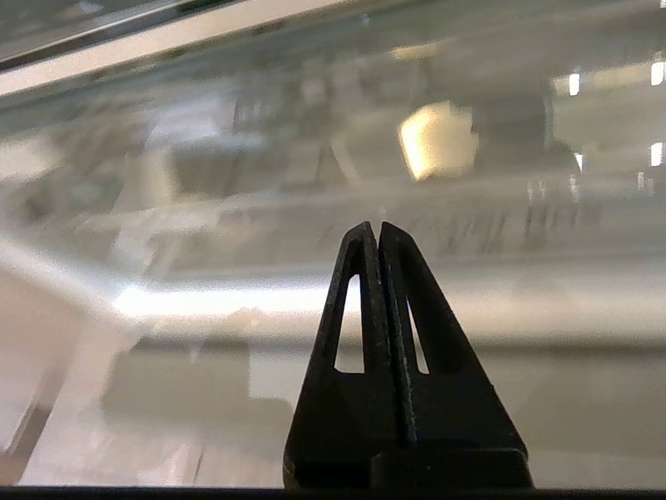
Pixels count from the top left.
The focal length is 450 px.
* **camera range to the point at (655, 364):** 22.4cm
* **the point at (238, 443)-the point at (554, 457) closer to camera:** the point at (554, 457)
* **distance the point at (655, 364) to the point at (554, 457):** 7.1cm
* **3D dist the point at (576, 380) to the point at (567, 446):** 3.4cm
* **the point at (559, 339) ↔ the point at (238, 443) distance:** 20.1cm
